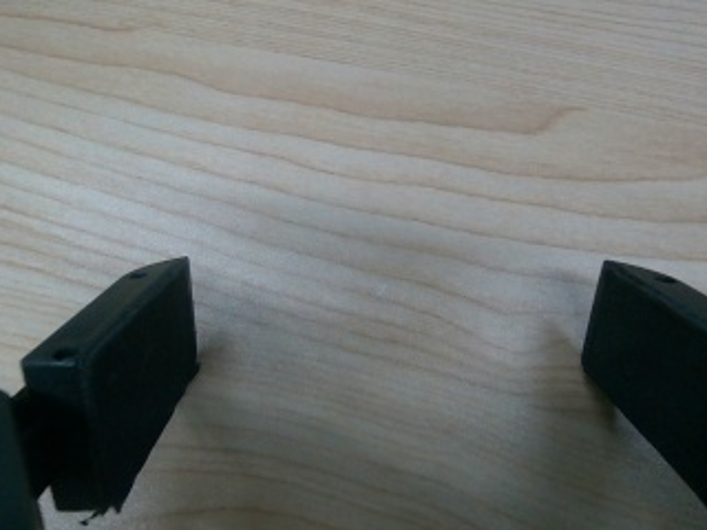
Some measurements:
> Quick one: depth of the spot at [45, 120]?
13.1 cm.
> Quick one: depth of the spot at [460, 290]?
10.9 cm.
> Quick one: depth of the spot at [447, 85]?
13.9 cm.
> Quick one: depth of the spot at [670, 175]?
12.5 cm.
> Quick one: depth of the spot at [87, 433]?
5.9 cm.
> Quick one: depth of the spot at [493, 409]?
9.7 cm.
